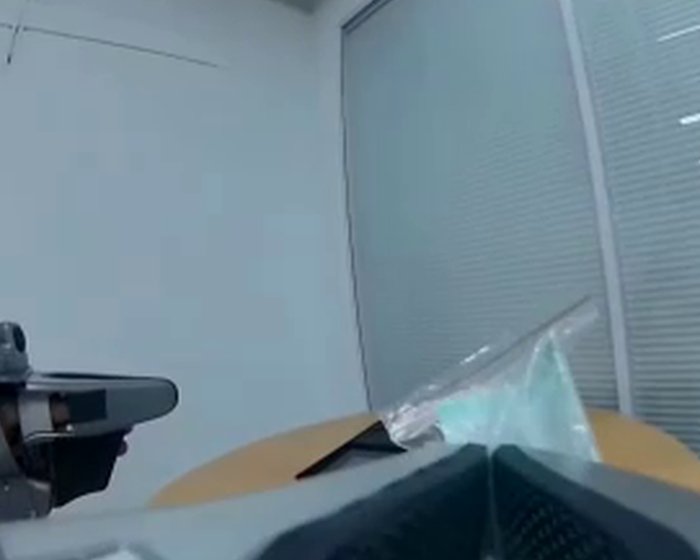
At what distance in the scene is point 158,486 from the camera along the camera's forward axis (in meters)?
1.417

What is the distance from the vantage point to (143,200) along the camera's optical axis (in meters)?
1.526

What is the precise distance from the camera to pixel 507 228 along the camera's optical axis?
1.076 m

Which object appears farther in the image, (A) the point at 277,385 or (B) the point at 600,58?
(A) the point at 277,385

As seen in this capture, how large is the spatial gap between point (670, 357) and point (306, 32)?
7.378ft

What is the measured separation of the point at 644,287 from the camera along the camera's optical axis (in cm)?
74.7

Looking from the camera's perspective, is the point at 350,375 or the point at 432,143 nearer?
the point at 432,143

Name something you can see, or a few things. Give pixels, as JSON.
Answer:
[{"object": "package", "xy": [502, 403]}]

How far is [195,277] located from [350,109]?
38.05 inches

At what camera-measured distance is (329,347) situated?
181.9 centimetres

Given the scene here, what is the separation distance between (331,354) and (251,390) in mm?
374

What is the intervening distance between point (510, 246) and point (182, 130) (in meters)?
1.403

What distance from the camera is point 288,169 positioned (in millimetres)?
1861

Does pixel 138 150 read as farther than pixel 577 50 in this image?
Yes

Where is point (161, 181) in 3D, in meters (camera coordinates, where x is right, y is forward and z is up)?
(-0.761, 1.567, 0.370)

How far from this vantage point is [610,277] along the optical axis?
812 millimetres

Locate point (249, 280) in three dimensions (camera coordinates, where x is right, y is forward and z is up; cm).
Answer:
(-42.3, 171.4, -0.2)

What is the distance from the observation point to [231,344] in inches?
64.45
